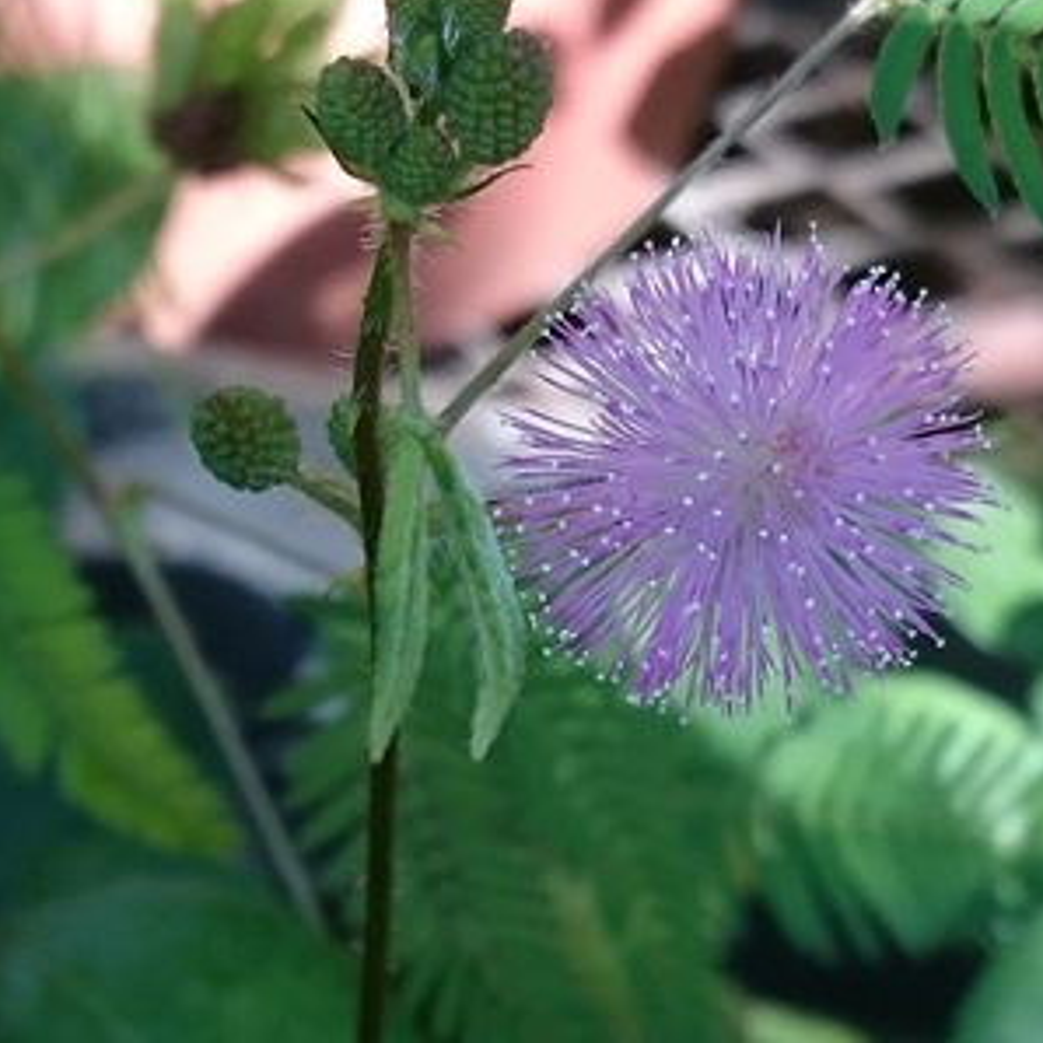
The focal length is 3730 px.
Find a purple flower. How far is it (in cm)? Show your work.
Position in the image: (743, 474)
Opposite edges: (575, 656), (918, 295)
Apparent size = √((918 − 575)² + (656 − 295)²) = 498 px
Real size ≈ 1.9 cm
Distance = focal length × real size / apparent size = 3730 × 1.9 / 498 = 14.2 cm
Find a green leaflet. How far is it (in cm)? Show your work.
Position in the image: (400, 589)
Opposite edges: (379, 757), (411, 428)
Apparent size = √((411 − 379)² + (757 − 428)²) = 331 px
Real size ≈ 1.1 cm
Distance = focal length × real size / apparent size = 3730 × 1.1 / 331 = 12.4 cm
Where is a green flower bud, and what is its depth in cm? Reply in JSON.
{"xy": [498, 96], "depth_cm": 12.6}
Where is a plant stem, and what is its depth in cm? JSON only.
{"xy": [663, 201], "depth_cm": 14.2}
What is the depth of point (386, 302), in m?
0.13
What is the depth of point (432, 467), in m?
0.13
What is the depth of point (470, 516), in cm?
13.0
